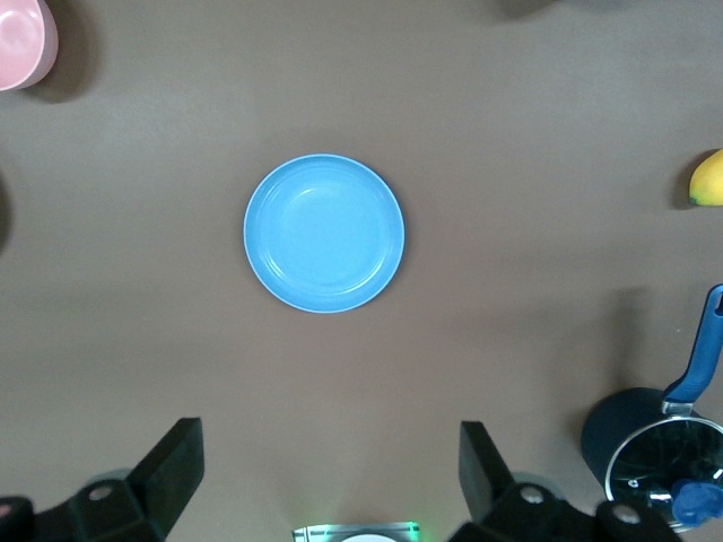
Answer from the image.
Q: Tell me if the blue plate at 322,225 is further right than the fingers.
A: no
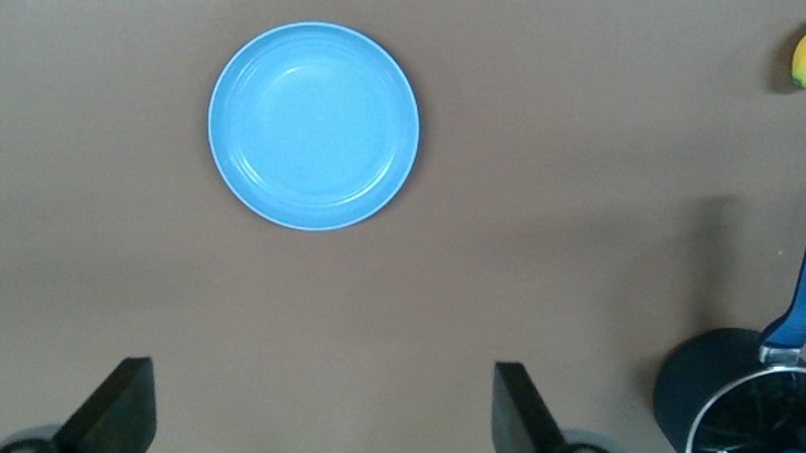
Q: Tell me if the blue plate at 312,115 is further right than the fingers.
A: no
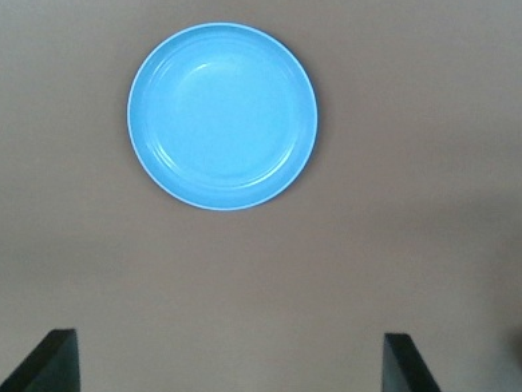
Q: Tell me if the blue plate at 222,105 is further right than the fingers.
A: no
